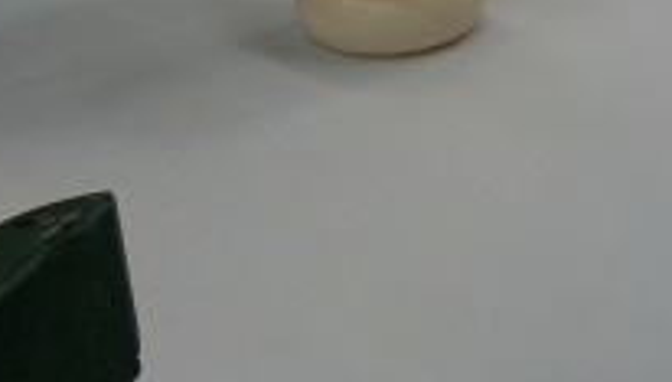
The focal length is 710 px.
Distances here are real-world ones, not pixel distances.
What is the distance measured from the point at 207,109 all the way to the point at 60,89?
0.288 feet

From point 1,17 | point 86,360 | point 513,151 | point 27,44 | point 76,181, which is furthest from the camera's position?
point 1,17

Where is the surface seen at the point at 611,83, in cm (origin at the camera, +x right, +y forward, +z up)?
(12.5, 31.0, 4.9)

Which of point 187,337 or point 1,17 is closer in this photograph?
point 187,337

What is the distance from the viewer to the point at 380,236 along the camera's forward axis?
0.236m

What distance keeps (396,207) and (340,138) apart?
0.057 meters

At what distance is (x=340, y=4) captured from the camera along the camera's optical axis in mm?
354

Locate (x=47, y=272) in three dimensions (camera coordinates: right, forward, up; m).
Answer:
(-0.029, 0.076, -0.008)

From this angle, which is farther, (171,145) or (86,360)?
(171,145)

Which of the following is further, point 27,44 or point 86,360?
point 27,44

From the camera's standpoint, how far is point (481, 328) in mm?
193

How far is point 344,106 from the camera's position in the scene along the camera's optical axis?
1.055 ft

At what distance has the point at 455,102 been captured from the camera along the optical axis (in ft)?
1.026

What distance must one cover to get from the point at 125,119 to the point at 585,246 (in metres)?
0.216

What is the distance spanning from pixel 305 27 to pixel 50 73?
0.444 ft

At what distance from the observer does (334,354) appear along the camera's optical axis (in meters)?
0.193

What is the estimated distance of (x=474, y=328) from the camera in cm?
19.3

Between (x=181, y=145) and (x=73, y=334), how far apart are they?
0.236 meters

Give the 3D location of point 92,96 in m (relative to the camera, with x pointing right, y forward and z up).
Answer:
(-0.116, 0.366, 0.045)

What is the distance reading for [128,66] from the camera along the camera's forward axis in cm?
39.1

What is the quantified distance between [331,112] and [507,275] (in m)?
0.136

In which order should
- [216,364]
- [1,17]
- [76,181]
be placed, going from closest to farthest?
[216,364], [76,181], [1,17]

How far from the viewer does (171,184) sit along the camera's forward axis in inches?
11.16
